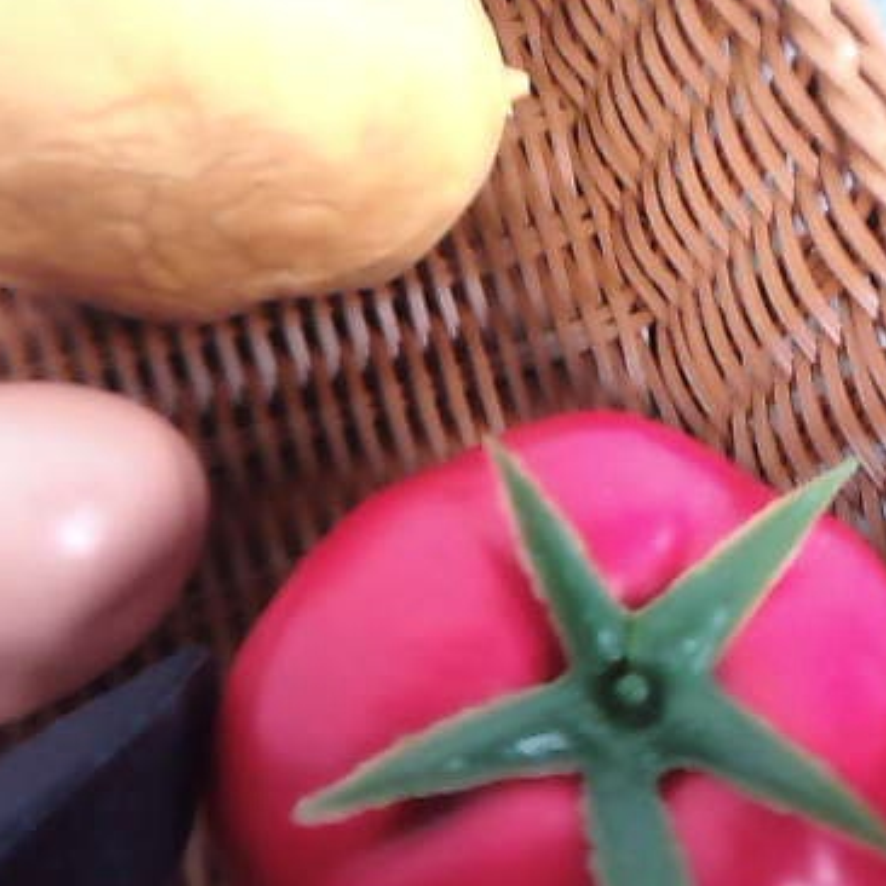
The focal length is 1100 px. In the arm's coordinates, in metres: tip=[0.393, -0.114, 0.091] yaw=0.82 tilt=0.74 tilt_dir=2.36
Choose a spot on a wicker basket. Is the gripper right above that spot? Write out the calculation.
Wicker basket: at (802, 260)
Going straight down, the gripper lands at: (586, 669)
Error right in the picture ≈ 0.033 m
Error up in the picture ≈ 0.060 m
Picture right, in the arm's axes = (cos(yaw), sin(yaw)) = (cos(0.82), sin(0.82)) = (0.682, 0.731)
Picture up, in the arm's axes = (-sin(yaw), cos(yaw)) = (-0.731, 0.682)
Move = error right × picture right + error up × picture up = 0.033 × (0.682, 0.731) + 0.060 × (-0.731, 0.682) = (-0.021, 0.065) m
Goal = tip + move = (0.393, -0.114) + (-0.021, 0.065) = (0.372, -0.049) m
Distance to move = √((-0.021)² + 0.065²) = 0.068 m
Lined up (within 0.02 m)? 0.068 ≥ 0.02, so no
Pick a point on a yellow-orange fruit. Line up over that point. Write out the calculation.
Yellow-orange fruit: at (151, 66)
Going straight down, the gripper lands at: (586, 669)
Error right in the picture ≈ -0.053 m
Error up in the picture ≈ 0.073 m
Picture right, in the arm's axes = (cos(yaw), sin(yaw)) = (cos(0.82), sin(0.82)) = (0.682, 0.731)
Picture up, in the arm's axes = (-sin(yaw), cos(yaw)) = (-0.731, 0.682)
Move = error right × picture right + error up × picture up = -0.053 × (0.682, 0.731) + 0.073 × (-0.731, 0.682) = (-0.090, 0.011) m
Goal = tip + move = (0.393, -0.114) + (-0.090, 0.011) = (0.303, -0.103) m
Distance to move = √((-0.090)² + 0.011²) = 0.091 m
Lined up already (within 0.02 m)? 0.091 ≥ 0.02, so no
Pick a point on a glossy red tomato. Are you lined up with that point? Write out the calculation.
Glossy red tomato: at (393, 625)
Going straight down, the gripper lands at: (586, 669)
Error right in the picture ≈ -0.018 m
Error up in the picture ≈ 0.002 m
Picture right, in the arm's axes = (cos(yaw), sin(yaw)) = (cos(0.82), sin(0.82)) = (0.682, 0.731)
Picture up, in the arm's axes = (-sin(yaw), cos(yaw)) = (-0.731, 0.682)
Move = error right × picture right + error up × picture up = -0.018 × (0.682, 0.731) + 0.002 × (-0.731, 0.682) = (-0.014, -0.012) m
Goal = tip + move = (0.393, -0.114) + (-0.014, -0.012) = (0.379, -0.126) m
Distance to move = √((-0.014)² + (-0.012)²) = 0.018 m
Lined up (within 0.02 m)? 0.018 < 0.02, so yes
